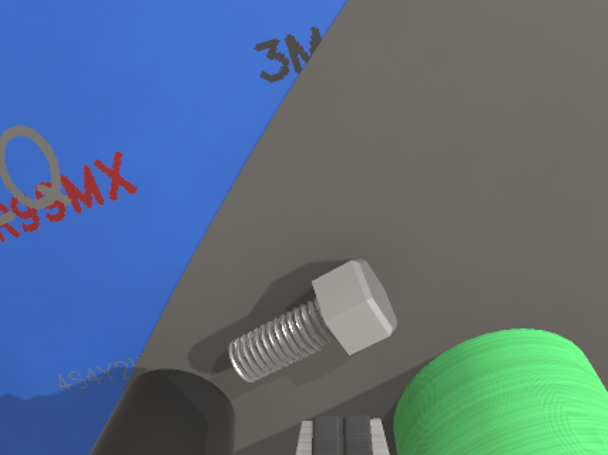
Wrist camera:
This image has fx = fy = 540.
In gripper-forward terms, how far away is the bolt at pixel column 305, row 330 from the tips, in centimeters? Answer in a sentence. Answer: Along where the gripper points, the separation between its tips and the bolt at pixel column 305, row 330 is 5.0 cm.
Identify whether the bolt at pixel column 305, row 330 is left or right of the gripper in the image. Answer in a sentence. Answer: In this image, the bolt at pixel column 305, row 330 sits on the gripper's left.
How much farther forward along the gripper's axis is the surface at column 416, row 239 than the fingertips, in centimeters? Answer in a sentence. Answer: The forward offset of the surface at column 416, row 239 from the gripper's fingertips along the gripper's axis is 6.8 cm.
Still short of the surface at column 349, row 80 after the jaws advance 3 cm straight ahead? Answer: Yes
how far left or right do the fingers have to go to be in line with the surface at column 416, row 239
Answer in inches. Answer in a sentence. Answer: Lining my fingers up with the surface at column 416, row 239 takes a sideways move of 1.0 in right.
